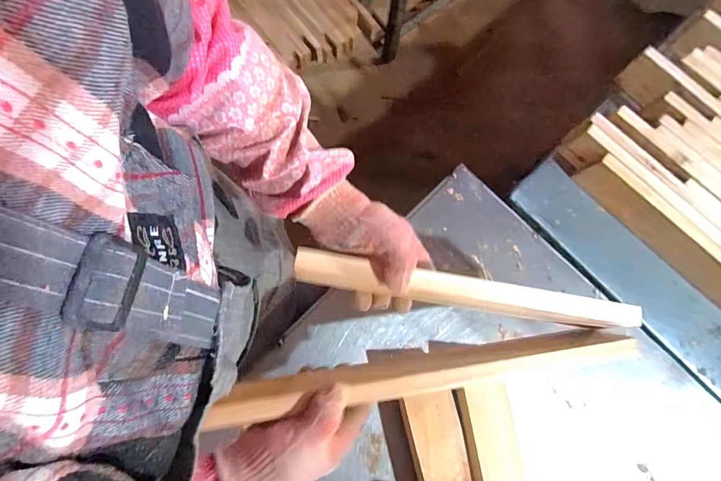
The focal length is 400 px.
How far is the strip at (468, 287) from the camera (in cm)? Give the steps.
Edges: (293, 263), (641, 324)
Physical size ≈ 34.9 cm
Apparent size = sqrt((641 - 293)^2 + (324 - 263)^2) = 353 px
Depth = focal length * physical size / apparent size = 400 * 34.9 / 353 = 39.5 cm
